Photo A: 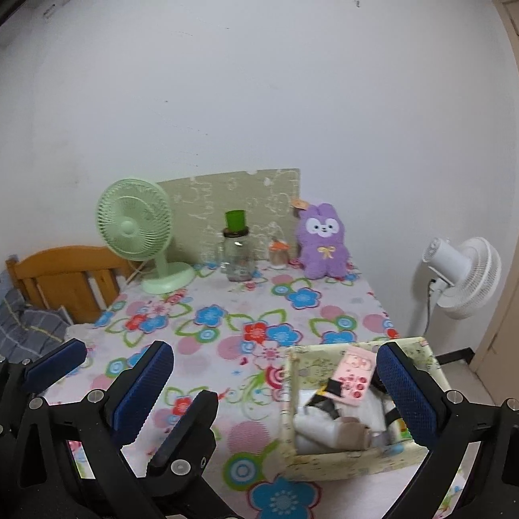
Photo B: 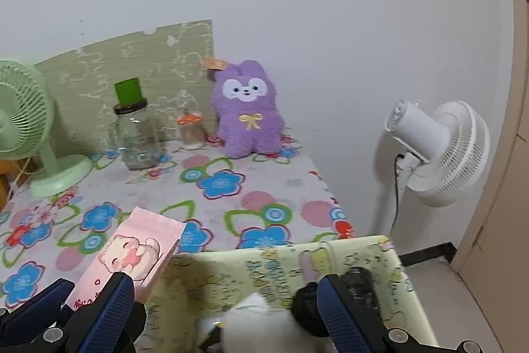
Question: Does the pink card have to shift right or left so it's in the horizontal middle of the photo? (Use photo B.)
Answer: Right

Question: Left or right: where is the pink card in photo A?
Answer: Right

